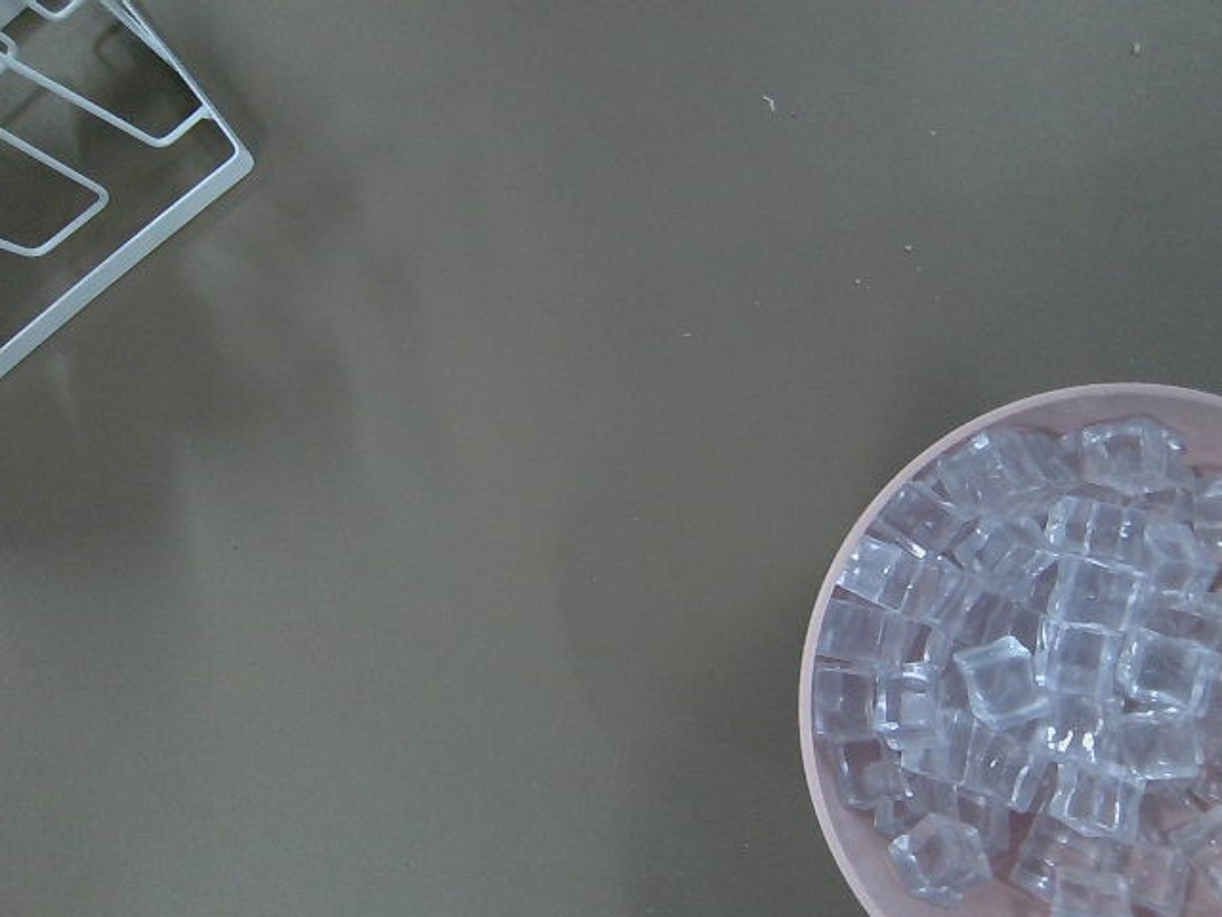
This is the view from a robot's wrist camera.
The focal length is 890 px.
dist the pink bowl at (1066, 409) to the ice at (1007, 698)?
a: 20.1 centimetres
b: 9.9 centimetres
b: 9.9 centimetres

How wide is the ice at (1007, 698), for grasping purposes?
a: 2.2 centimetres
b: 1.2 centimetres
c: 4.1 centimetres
a: 2.2 centimetres

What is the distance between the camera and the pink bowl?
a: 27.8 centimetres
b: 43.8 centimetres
a: 27.8 centimetres

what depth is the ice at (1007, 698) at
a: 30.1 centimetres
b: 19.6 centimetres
a: 30.1 centimetres

